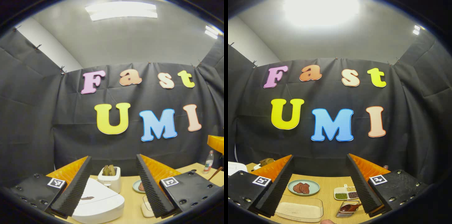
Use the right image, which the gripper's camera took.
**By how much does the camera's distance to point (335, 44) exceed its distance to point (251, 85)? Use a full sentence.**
Behind point (251, 85), at a greater camera distance, sits point (335, 44), by 38.5 inches.

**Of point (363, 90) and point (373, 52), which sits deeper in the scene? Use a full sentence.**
Between point (363, 90) and point (373, 52), the more distant from the lens is point (373, 52).

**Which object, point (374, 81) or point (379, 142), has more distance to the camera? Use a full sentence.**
Depth comparison of point (374, 81) and point (379, 142): the farther is point (374, 81).

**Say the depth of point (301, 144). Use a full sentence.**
The distance between the camera and point (301, 144) comes out to 28.0 inches.

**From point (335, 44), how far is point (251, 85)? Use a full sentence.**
The real-world distance between point (335, 44) and point (251, 85) is approximately 75.0 inches.

